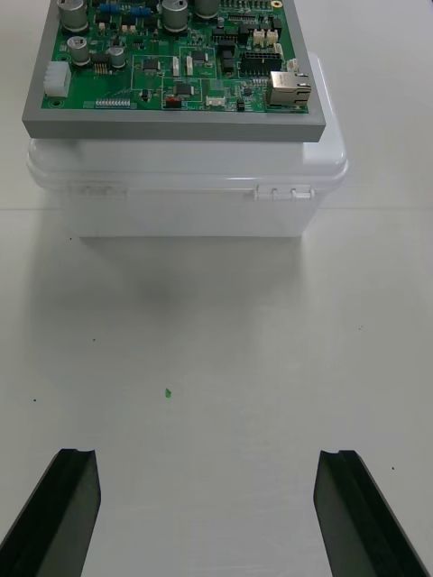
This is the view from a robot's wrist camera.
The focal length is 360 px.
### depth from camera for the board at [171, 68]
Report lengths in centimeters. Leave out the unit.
24.2

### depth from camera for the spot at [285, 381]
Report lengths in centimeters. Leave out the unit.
31.9

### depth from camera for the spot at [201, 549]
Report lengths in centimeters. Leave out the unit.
26.2

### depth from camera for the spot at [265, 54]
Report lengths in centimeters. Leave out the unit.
24.2

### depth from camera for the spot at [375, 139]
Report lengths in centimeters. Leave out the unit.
45.4

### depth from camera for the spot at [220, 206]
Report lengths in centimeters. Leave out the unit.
31.3

